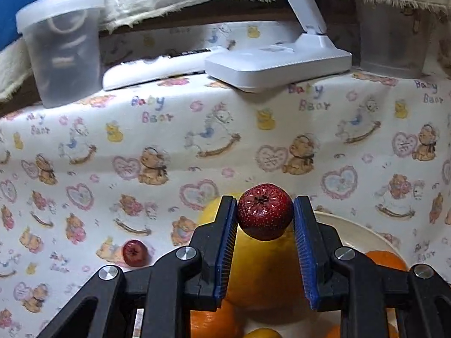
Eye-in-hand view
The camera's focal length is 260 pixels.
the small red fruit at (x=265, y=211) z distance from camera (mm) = 113
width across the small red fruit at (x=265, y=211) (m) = 0.026
